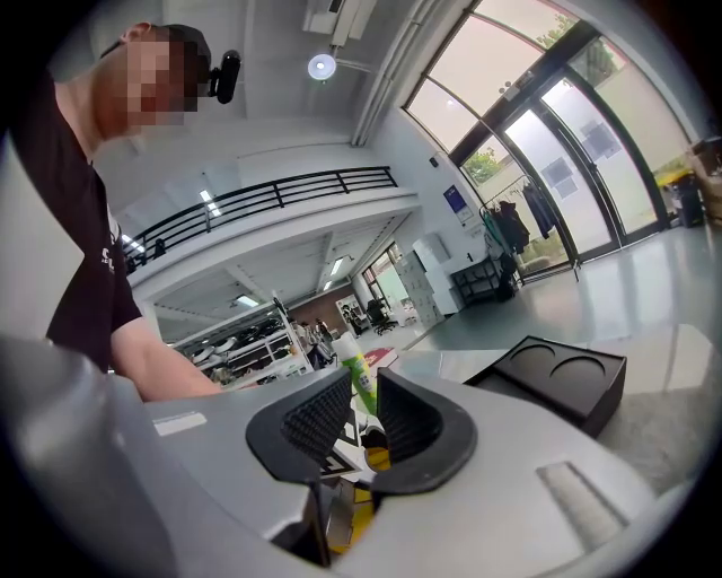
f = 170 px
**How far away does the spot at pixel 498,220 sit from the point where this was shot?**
204.8 cm.

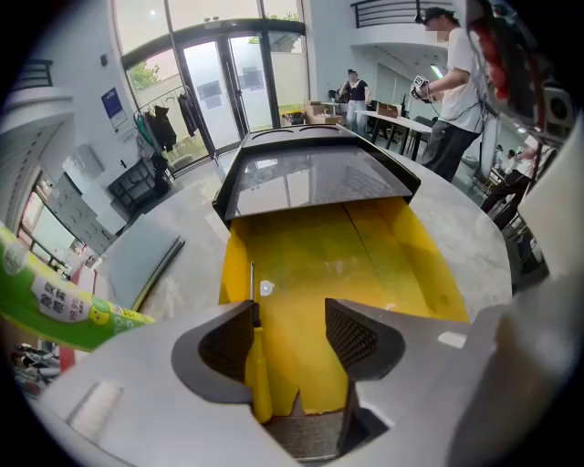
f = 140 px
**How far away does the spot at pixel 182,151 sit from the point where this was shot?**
210.8 cm.

